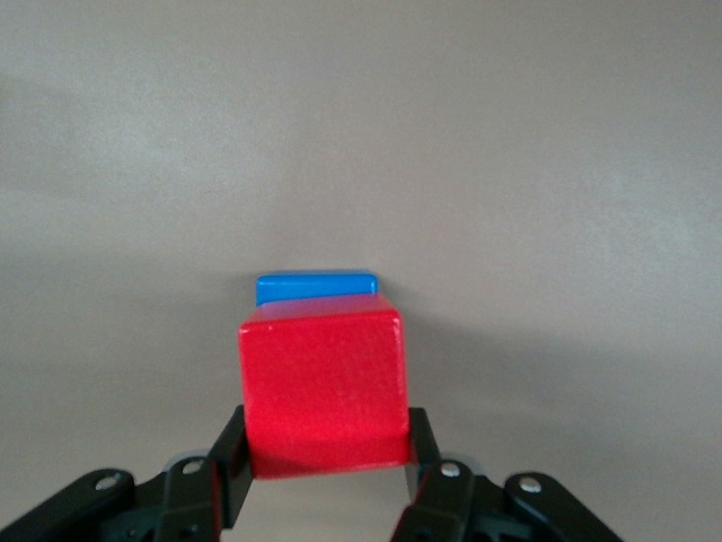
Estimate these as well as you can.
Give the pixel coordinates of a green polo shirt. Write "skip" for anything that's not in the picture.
skip
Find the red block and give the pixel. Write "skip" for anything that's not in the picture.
x=324, y=391
